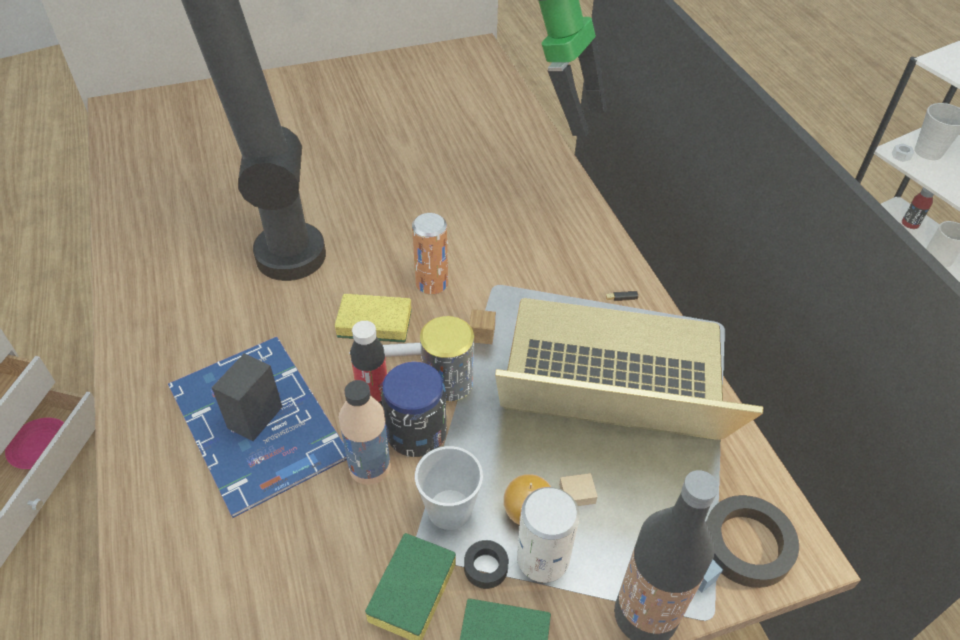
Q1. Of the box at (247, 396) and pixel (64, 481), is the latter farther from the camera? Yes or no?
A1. Yes.

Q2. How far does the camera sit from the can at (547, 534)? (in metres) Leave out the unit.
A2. 0.89

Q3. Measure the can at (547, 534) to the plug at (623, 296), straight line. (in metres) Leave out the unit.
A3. 0.51

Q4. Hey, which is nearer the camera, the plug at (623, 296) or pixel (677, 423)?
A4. pixel (677, 423)

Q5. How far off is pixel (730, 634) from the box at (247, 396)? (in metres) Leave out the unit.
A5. 1.31

